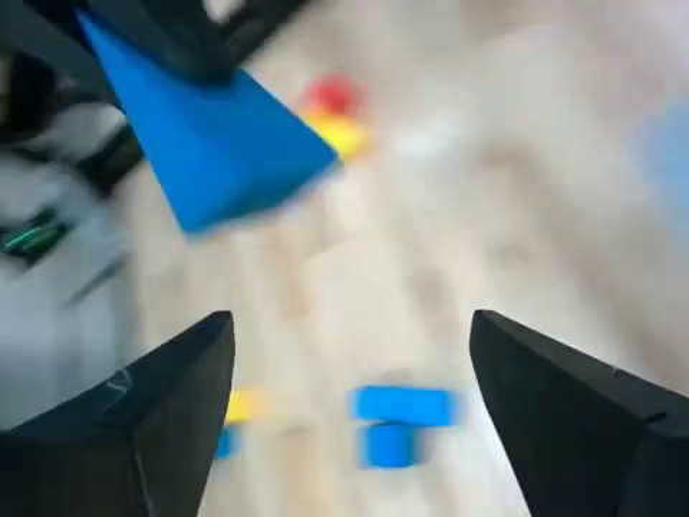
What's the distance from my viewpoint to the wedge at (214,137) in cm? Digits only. 10.0
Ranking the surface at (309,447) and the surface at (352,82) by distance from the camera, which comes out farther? surface at (352,82)
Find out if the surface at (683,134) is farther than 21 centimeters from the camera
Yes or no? yes
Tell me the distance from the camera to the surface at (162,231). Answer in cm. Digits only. 55.3
